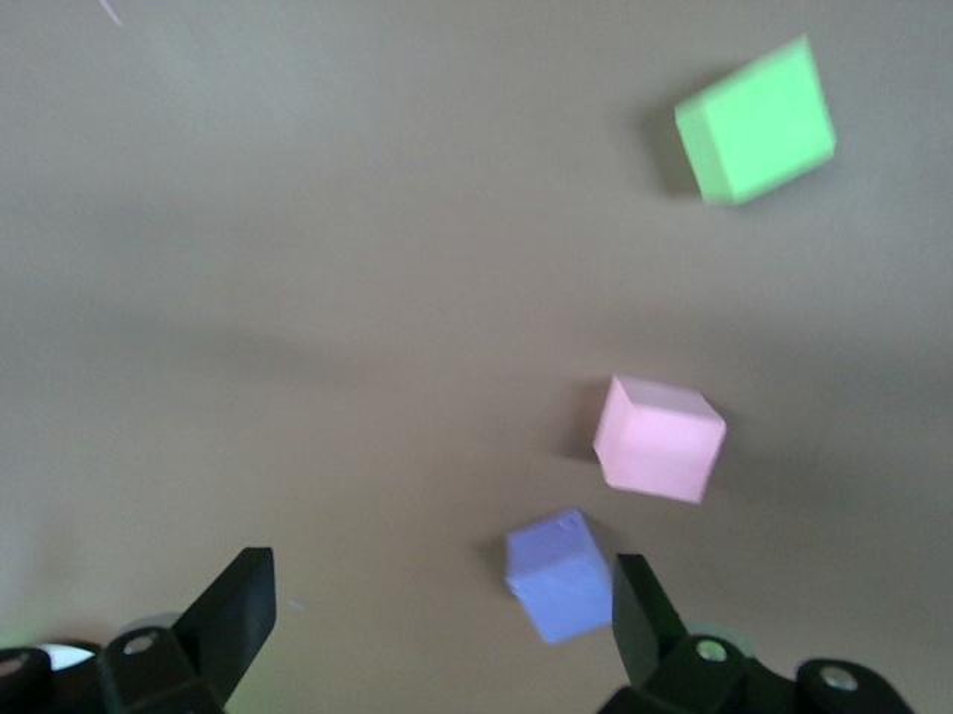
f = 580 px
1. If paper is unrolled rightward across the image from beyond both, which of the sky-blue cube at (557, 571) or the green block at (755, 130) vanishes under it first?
the sky-blue cube
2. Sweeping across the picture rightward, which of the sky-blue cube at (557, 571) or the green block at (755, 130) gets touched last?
the green block
